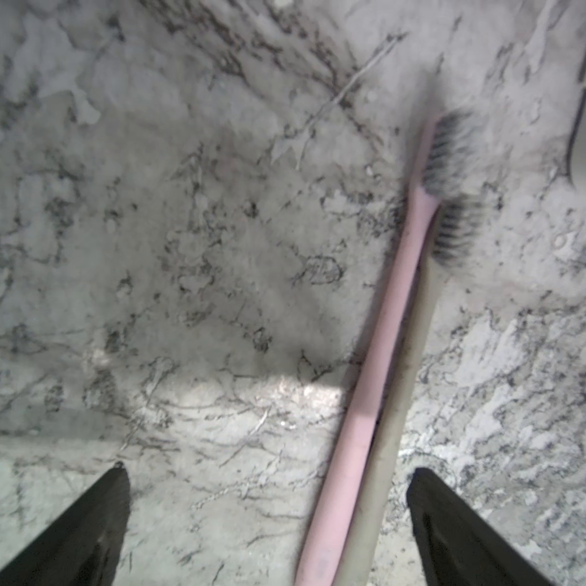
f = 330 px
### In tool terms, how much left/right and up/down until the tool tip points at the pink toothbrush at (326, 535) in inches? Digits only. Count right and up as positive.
+0.9, -1.6

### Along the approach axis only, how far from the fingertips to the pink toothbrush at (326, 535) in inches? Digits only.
0.4

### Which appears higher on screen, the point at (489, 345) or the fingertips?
the point at (489, 345)

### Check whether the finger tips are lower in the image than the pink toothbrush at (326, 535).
no

